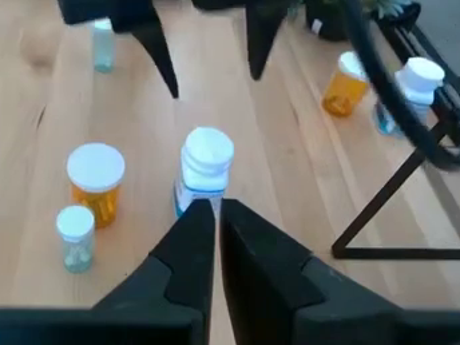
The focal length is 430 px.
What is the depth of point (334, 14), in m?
0.592
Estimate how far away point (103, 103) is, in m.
0.487
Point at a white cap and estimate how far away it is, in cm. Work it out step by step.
Pixel: (96, 163)
Edges: (67, 167), (125, 167)
Span in pixels = 125 - 67 = 58 px
Actual span ≈ 4.5 cm
Depth = focal length · actual span / span in pixels = 430 · 4.5 / 58 = 33.4 cm
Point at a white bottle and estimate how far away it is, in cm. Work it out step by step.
Pixel: (210, 147)
Edges: (181, 169), (228, 178)
Span in pixels = √((228 - 181)² + (178 - 169)²) = 48 px
Actual span ≈ 3.9 cm
Depth = focal length · actual span / span in pixels = 430 · 3.9 / 48 = 34.9 cm
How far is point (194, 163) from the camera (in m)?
0.344
